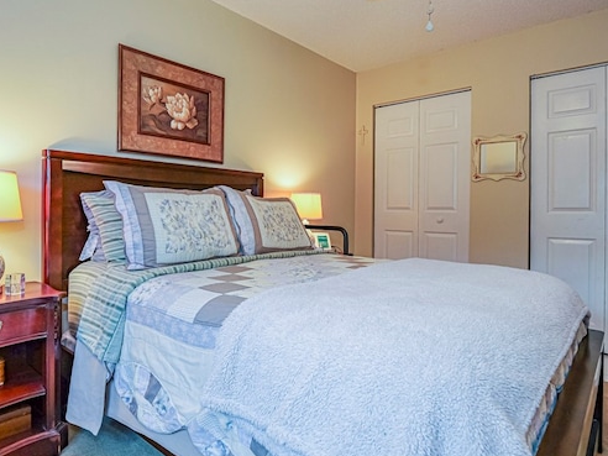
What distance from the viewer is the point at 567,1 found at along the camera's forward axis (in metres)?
2.90

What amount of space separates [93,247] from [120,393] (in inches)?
32.9

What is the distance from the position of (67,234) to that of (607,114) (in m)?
3.86

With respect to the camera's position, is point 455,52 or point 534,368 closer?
point 534,368

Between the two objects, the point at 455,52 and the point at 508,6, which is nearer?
the point at 508,6

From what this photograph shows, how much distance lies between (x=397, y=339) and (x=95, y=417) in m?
1.40

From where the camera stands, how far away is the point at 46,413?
1.65m

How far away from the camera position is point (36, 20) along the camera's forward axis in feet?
6.30

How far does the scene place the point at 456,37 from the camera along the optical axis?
11.4 ft

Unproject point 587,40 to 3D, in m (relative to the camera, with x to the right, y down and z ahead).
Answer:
(2.20, -1.47, 3.11)

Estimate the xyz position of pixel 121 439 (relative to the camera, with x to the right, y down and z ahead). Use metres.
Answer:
(-0.84, 0.97, 1.81)

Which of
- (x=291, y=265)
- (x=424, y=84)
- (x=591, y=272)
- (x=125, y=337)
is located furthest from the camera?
(x=424, y=84)

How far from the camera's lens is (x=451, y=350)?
0.88 meters

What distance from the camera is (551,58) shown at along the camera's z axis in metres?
3.26

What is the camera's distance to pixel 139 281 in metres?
1.57

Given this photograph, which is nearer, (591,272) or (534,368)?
(534,368)

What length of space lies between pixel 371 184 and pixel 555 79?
1861 mm

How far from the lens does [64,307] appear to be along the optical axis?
198cm

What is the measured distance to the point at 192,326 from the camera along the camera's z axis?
1.27 m

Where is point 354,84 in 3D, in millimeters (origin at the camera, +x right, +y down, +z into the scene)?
(553, -1611, 4359)

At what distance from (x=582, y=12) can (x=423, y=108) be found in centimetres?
139

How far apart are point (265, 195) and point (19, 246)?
6.05 ft

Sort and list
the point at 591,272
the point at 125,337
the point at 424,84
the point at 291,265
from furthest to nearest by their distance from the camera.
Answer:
the point at 424,84, the point at 591,272, the point at 291,265, the point at 125,337
